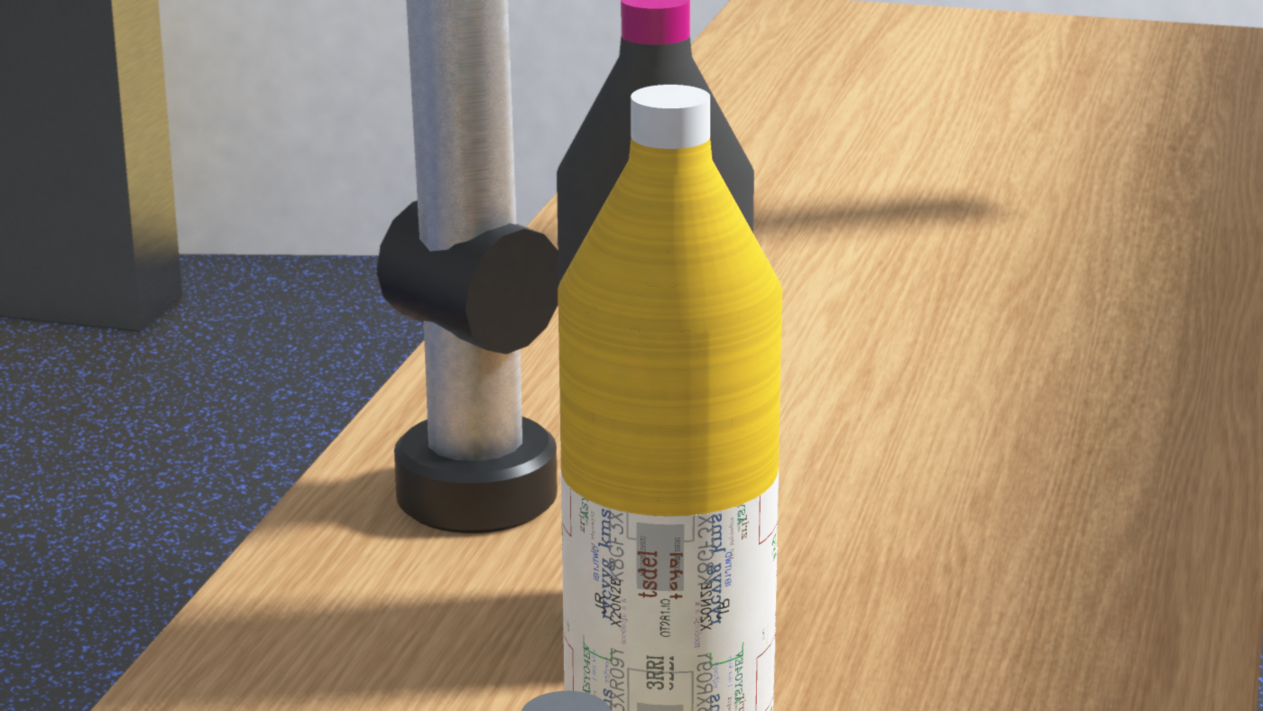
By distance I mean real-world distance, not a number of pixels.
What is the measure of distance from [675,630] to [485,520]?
313 millimetres

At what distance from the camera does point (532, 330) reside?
1256 millimetres

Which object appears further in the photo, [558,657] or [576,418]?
[558,657]

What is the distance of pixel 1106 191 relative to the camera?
5.789 ft

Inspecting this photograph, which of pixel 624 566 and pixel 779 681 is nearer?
pixel 624 566

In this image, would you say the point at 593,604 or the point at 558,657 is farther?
the point at 558,657

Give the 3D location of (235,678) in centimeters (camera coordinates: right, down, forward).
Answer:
(-18.4, 15.0, 114.5)

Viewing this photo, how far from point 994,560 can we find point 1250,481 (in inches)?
6.92

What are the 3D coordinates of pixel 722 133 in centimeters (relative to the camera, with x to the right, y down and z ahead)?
(4.0, -9.7, 107.2)

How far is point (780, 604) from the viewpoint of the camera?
1.207 meters

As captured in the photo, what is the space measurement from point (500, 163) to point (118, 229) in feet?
9.067

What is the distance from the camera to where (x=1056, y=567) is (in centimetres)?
124.1

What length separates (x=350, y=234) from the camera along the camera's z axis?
4249 millimetres

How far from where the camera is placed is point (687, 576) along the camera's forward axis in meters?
0.965

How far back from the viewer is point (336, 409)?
3.671 m

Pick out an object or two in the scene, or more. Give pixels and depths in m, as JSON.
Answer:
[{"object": "bottle", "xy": [670, 432], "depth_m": 0.940}]

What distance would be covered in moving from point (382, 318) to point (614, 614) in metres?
3.048

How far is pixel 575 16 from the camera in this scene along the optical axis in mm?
4084
